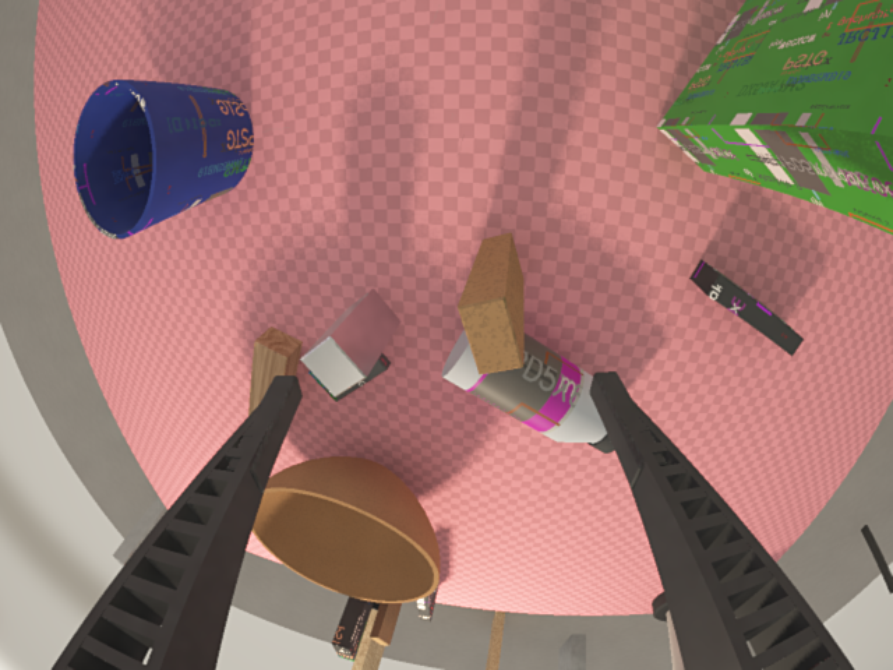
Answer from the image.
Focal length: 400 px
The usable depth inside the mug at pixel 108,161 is 8cm.
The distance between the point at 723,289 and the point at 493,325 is 14cm.
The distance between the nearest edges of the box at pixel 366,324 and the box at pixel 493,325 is 7cm.
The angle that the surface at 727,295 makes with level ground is 0 deg.
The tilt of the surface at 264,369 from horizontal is 0 deg.
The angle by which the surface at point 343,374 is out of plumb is 90 deg.
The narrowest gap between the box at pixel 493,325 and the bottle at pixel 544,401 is 1cm.
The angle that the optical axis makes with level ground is 60 deg.
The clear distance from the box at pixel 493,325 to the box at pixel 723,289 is 10cm.
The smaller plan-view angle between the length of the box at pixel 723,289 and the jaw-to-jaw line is 22 deg.
